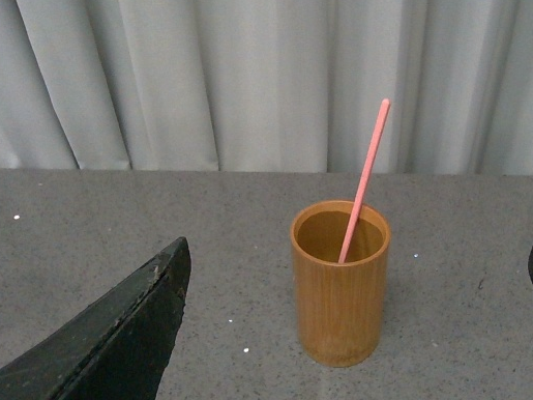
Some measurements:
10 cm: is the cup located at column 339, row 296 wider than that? nope
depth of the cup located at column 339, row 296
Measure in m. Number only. 0.324
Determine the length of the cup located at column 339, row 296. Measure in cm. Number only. 14.9
